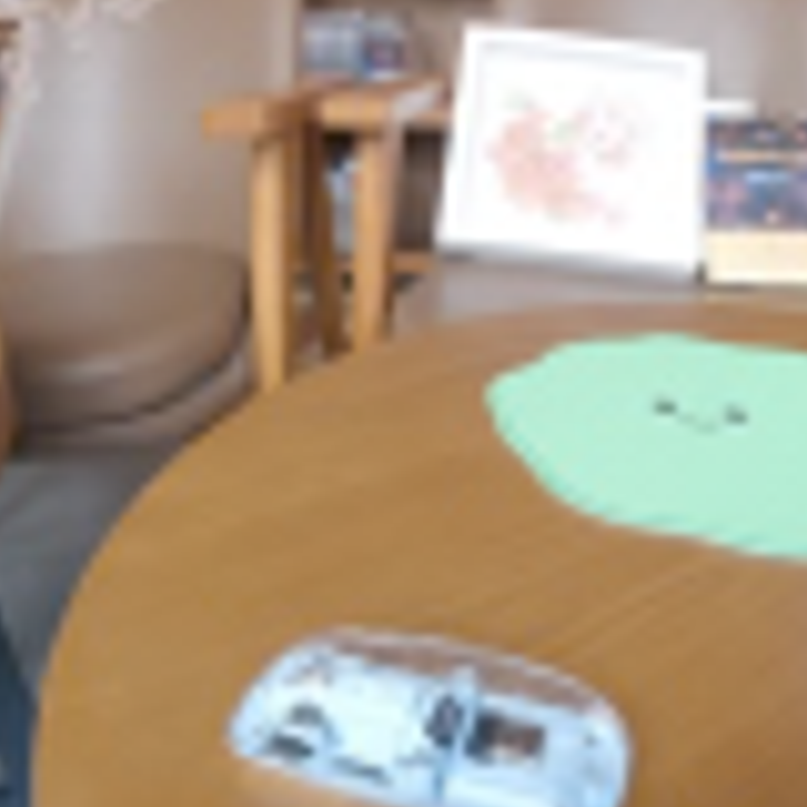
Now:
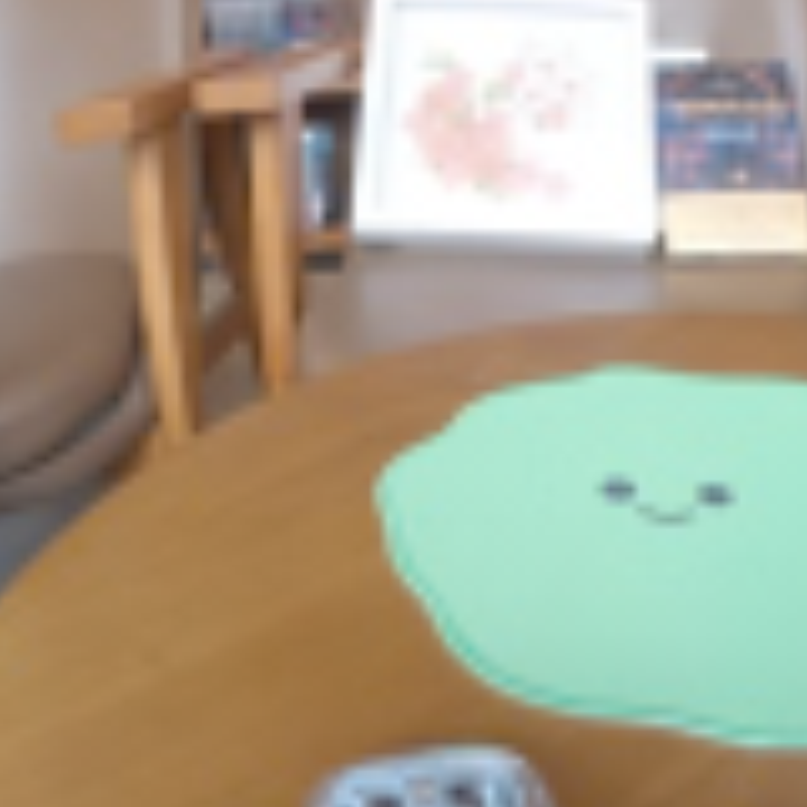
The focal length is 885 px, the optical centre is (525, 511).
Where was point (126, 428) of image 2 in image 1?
[225, 393]
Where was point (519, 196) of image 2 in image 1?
[582, 222]
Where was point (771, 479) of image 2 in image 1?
[778, 410]
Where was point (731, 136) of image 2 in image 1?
[768, 180]
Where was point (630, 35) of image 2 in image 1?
[686, 88]
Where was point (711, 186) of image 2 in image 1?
[748, 223]
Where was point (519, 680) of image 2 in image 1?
[593, 504]
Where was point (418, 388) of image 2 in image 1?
[513, 338]
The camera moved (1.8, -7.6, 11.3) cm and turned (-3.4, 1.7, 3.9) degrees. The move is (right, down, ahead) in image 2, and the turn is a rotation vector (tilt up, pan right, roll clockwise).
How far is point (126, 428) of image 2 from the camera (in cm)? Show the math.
Match in image 1: (225, 393)
Lens distortion: too large to triangulate
Estimated depth ~ 72.8 cm
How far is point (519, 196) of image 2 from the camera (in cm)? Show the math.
Match in image 1: (582, 222)
Lens distortion: too large to triangulate
Estimated depth ~ 82.9 cm
